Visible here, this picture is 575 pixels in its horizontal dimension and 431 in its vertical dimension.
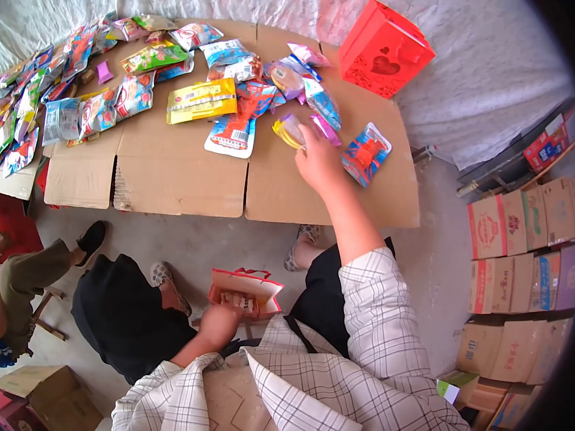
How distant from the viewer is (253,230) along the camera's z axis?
889 millimetres

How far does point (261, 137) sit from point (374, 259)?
1.065 feet

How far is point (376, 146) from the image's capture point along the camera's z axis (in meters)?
0.554

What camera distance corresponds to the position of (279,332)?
1.356ft

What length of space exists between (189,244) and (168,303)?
25.9 centimetres

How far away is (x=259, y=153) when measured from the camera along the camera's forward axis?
0.444 m

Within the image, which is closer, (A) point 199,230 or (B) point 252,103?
(B) point 252,103

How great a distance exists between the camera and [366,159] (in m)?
0.534

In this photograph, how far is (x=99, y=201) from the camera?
1.088 feet

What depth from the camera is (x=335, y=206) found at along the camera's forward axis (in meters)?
0.381

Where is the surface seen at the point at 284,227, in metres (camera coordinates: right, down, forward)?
(-0.011, 0.050, 0.932)

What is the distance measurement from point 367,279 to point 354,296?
3.8cm

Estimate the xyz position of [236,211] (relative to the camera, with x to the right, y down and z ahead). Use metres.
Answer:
(-0.098, -0.008, 0.420)

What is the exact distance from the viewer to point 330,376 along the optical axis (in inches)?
9.37

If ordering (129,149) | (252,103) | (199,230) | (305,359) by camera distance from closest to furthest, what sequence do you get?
1. (305,359)
2. (129,149)
3. (252,103)
4. (199,230)

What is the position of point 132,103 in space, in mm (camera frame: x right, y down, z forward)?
(-315, -235, 332)

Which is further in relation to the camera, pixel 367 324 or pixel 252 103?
pixel 252 103

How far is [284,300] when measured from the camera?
0.867m

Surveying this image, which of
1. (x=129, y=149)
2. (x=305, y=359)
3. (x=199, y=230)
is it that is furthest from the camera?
(x=199, y=230)

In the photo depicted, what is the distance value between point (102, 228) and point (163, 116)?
25.82 inches

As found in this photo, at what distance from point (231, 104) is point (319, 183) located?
240 mm

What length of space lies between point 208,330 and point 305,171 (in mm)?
371
